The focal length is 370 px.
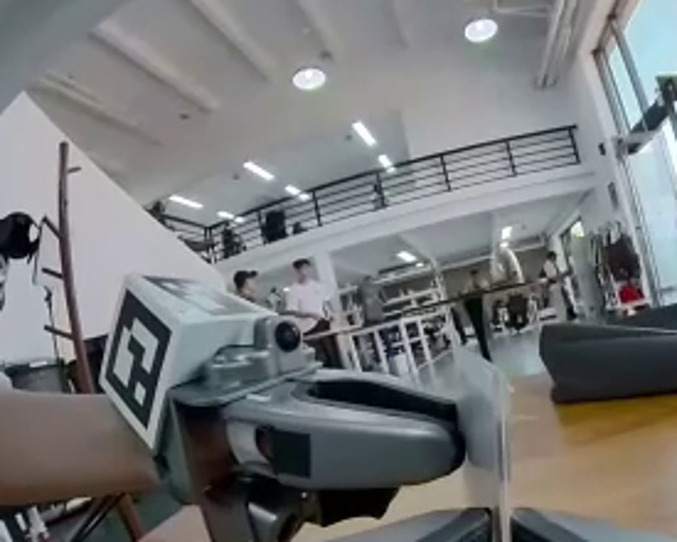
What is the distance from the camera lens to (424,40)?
6.010 m

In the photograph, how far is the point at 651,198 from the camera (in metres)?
3.733

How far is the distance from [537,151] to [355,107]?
10.562 ft

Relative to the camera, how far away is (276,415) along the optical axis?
0.152 m

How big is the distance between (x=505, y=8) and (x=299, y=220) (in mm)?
4942

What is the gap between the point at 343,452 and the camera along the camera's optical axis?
5.33 inches

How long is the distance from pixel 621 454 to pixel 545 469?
0.087 m

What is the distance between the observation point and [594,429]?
0.360 m

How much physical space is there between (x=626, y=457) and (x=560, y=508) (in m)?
0.108

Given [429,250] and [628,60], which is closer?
[628,60]

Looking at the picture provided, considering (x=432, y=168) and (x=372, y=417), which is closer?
(x=372, y=417)

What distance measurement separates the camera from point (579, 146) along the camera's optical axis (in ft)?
17.663

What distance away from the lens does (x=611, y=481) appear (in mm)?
242

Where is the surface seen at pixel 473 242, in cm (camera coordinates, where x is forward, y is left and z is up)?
(591.7, -217.4, 50.7)

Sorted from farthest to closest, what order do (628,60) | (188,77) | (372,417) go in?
1. (188,77)
2. (628,60)
3. (372,417)

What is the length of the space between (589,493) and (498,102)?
22.612 feet

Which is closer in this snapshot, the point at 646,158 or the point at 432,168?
the point at 646,158

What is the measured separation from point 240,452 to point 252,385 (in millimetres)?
31

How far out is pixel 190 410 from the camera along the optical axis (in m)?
0.176

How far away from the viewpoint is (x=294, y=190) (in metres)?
7.046

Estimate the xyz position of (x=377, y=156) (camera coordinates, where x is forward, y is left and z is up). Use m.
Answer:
(6.586, -0.606, 1.994)

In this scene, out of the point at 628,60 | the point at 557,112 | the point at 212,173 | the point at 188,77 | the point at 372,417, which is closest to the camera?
the point at 372,417

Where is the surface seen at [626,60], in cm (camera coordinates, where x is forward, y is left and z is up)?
(389.9, -368.4, 323.0)
